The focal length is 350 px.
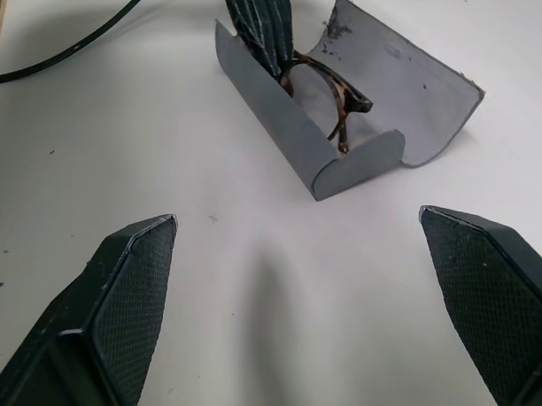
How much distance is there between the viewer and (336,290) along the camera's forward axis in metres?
0.153

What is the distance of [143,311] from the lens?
0.073 m

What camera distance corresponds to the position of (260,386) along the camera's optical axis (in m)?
0.127

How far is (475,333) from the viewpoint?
0.248 feet

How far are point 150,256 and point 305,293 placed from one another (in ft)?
0.291

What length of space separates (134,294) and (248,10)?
0.639ft

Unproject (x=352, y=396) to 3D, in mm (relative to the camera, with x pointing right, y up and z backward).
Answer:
(29, -70, -125)

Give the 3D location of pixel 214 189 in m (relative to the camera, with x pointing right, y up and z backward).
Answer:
(-0.030, 0.007, -0.190)

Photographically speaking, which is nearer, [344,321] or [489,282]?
[489,282]

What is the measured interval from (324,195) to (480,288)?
0.385ft

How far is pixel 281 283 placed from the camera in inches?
6.10

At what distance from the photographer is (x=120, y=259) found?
67 millimetres

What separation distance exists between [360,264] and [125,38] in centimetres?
26.2

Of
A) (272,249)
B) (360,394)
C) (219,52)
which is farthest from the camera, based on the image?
(219,52)

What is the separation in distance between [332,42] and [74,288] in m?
0.271

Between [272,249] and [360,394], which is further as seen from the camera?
[272,249]

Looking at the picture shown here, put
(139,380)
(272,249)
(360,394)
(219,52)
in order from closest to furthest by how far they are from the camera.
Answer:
(139,380) → (360,394) → (272,249) → (219,52)

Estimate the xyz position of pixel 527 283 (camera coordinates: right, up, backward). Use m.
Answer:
(0.045, -0.014, -0.062)

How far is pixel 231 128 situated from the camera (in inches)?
8.87

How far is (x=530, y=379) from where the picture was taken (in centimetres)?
6.1

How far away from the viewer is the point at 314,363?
133mm

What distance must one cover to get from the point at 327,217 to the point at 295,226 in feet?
0.061

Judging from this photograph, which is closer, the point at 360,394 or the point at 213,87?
the point at 360,394
